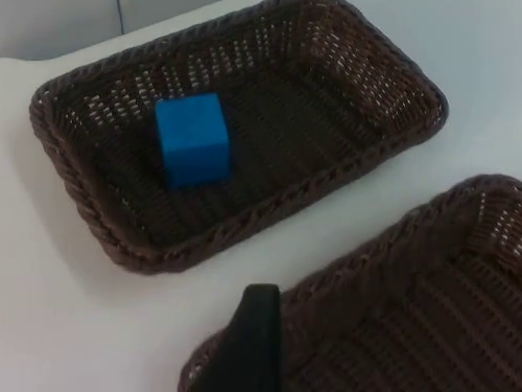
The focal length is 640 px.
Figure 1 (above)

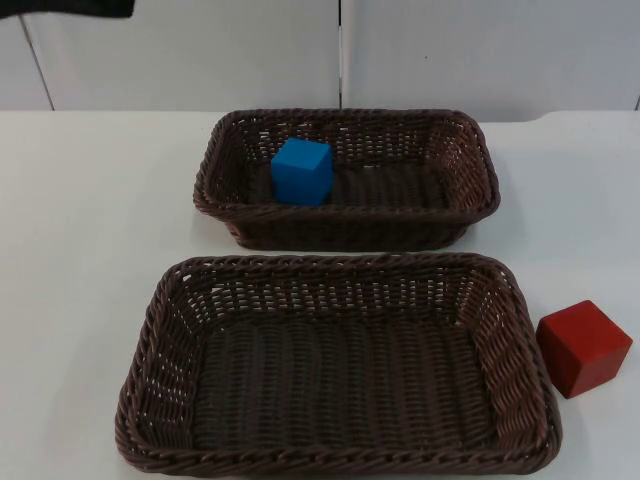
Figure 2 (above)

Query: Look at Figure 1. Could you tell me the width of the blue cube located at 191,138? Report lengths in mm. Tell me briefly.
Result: I'd estimate 50 millimetres.
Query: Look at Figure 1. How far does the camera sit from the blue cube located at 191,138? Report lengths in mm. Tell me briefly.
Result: It's about 471 millimetres away.
